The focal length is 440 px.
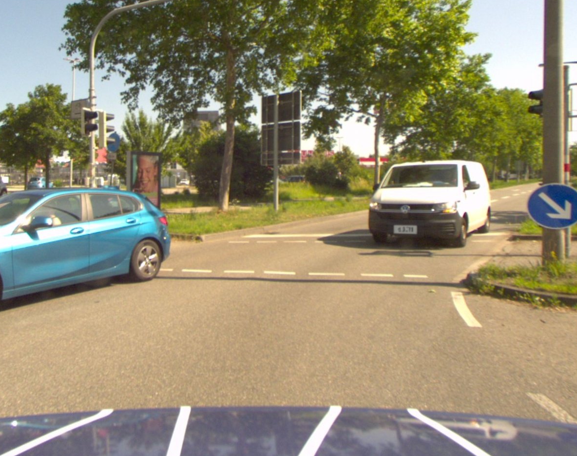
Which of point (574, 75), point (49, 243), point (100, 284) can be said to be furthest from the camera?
point (574, 75)

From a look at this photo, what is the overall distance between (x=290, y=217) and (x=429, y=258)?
7.62 m

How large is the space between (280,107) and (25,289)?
14964 mm

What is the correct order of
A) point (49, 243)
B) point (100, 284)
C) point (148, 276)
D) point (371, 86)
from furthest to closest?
point (371, 86), point (148, 276), point (100, 284), point (49, 243)

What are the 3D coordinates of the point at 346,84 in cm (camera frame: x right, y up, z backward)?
(355, 950, -3010)

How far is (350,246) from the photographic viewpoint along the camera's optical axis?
11.4 meters

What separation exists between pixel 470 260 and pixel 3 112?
80.7 feet

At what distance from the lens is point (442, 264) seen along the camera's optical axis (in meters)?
9.27

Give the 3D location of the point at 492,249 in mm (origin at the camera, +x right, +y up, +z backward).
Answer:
(4280, -412, -11152)

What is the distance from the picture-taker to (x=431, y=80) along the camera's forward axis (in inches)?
1001

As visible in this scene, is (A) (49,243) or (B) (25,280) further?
(A) (49,243)

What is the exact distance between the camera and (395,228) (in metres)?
10.9

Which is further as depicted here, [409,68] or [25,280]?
[409,68]

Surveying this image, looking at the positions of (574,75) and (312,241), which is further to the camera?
(312,241)

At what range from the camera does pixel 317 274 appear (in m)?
8.04

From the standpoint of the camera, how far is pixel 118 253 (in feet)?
19.3

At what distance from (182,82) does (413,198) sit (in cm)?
1026

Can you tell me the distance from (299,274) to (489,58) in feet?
124

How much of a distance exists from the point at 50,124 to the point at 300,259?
19902 mm

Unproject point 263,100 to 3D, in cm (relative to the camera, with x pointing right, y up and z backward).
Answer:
(-114, 543, -1873)

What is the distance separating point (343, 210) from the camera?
20.4 m

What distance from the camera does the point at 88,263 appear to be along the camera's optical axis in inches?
215

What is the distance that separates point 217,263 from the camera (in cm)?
872
